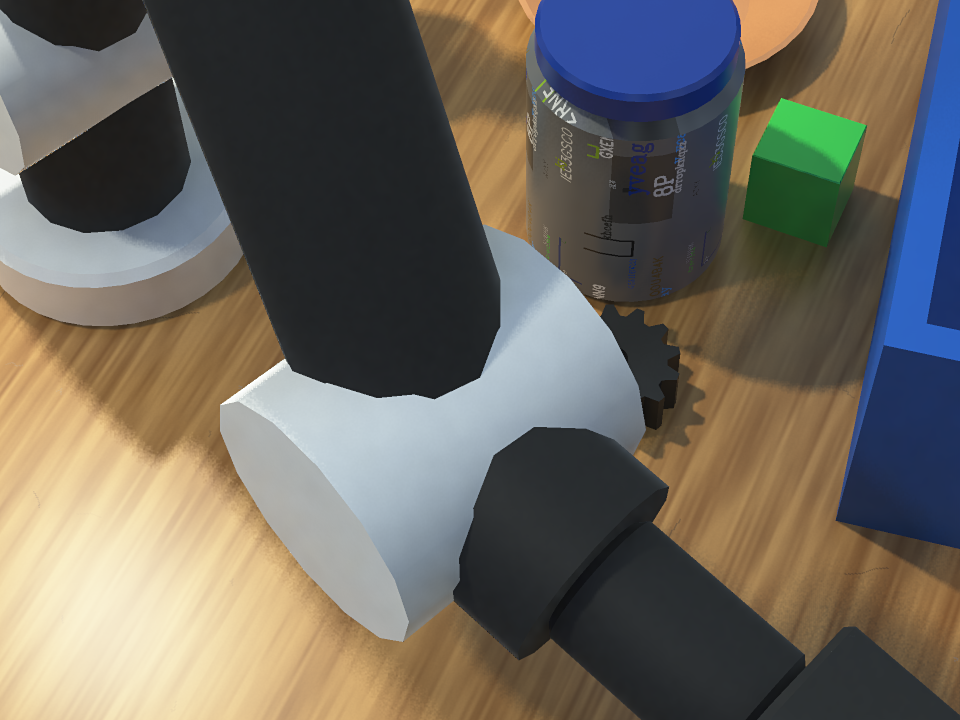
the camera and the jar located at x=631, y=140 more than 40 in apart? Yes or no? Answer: no
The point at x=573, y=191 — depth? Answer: 29.1 in
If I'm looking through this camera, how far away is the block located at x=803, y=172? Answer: 30.6 in
